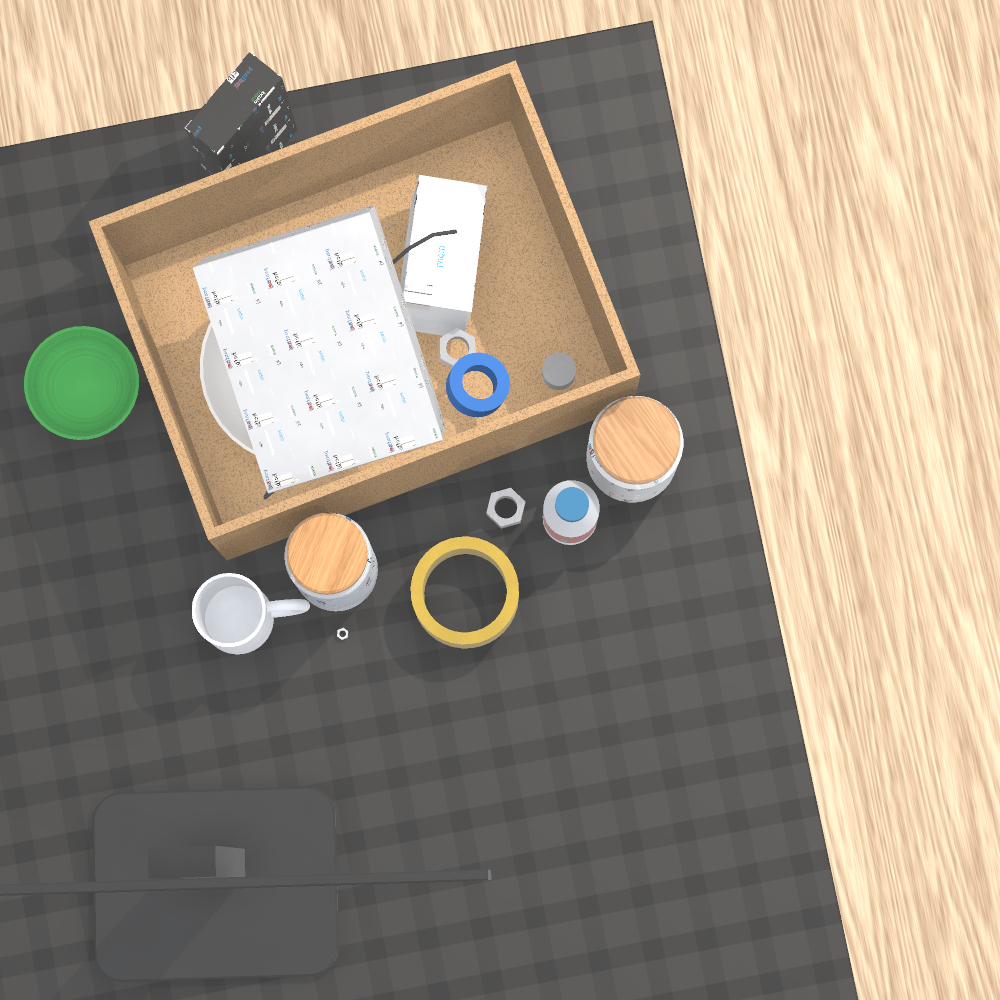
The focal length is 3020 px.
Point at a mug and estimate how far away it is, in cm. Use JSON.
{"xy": [238, 613], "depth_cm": 276.5}
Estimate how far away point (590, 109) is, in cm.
282.6
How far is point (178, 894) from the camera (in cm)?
272.8
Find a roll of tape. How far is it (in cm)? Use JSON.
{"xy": [482, 366], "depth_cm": 272.0}
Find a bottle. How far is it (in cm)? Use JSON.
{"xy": [570, 512], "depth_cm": 267.4}
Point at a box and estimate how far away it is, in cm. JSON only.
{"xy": [242, 118], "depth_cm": 263.5}
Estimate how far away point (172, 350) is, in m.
2.80
